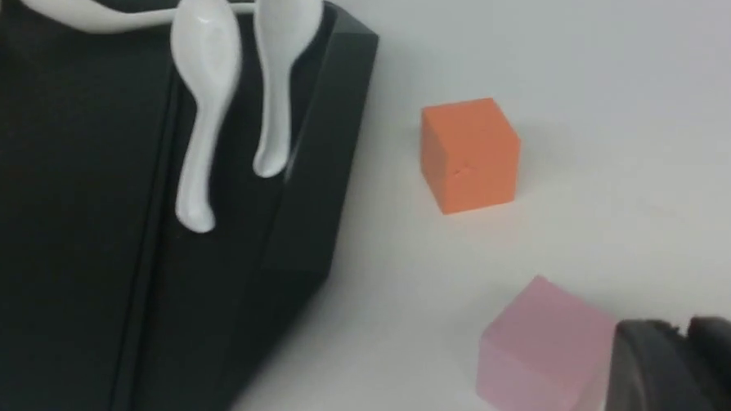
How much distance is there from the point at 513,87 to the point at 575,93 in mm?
34

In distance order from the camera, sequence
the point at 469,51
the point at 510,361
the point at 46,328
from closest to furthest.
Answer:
the point at 510,361 < the point at 46,328 < the point at 469,51

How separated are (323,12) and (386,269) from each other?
0.655 ft

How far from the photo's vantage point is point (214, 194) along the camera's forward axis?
35.2 cm

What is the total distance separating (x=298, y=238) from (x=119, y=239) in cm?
8.7

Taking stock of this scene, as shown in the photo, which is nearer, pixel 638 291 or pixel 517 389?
pixel 517 389

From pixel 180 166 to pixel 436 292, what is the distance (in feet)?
0.471

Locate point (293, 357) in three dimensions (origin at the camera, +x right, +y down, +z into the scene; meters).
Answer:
(-0.028, 0.058, 0.284)

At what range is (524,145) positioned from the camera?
378mm

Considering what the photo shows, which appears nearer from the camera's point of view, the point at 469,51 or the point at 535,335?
the point at 535,335

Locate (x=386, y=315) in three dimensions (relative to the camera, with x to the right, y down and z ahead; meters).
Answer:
(0.008, 0.044, 0.298)

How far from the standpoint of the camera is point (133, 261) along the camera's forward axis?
0.318 m

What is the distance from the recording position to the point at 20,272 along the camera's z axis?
1.038 feet

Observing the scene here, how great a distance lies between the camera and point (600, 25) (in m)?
0.464

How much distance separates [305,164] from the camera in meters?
0.329

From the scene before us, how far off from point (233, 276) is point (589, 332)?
14.7 cm

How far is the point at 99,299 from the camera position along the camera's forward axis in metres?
0.304

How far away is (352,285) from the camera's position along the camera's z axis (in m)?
0.311

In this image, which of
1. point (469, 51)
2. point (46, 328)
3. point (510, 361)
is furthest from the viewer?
point (469, 51)

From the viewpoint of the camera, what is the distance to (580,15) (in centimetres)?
47.5

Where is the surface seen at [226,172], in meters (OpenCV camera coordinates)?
(-0.068, -0.016, 0.362)

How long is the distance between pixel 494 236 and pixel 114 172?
0.185 m
